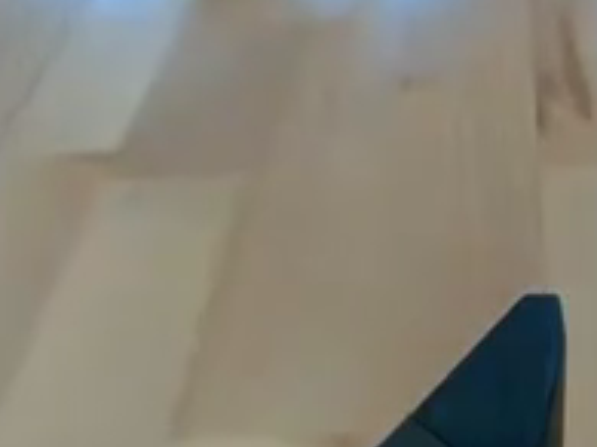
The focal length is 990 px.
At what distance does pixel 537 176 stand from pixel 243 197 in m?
0.09

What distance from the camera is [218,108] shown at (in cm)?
35.7

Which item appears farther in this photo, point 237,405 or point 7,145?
point 7,145

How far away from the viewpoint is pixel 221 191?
324mm

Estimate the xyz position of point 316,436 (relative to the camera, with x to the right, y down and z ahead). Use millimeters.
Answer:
(6, 51, 248)

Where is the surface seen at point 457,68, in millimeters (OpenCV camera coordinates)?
(57, -55, 349)

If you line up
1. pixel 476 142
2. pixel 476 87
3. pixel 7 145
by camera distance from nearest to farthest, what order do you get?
pixel 476 142, pixel 476 87, pixel 7 145

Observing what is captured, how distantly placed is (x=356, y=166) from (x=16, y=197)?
0.357 ft

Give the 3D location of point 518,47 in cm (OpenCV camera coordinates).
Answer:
(8.0, -6.4, 35.2)

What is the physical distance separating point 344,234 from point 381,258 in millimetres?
16

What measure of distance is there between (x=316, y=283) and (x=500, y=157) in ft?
0.24

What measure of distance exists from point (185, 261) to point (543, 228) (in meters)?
0.10

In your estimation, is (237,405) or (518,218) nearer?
(237,405)

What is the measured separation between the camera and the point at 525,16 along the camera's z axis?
367mm

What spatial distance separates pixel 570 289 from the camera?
264 millimetres

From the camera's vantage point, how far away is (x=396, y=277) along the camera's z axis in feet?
0.92

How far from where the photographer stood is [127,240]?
315mm

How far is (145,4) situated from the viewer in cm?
42.0

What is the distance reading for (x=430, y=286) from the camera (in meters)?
0.28

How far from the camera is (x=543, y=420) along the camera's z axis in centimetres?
7.3

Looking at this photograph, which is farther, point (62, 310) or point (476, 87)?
point (476, 87)

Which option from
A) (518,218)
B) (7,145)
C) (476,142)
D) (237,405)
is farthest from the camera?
(7,145)

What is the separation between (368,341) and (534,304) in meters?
0.17
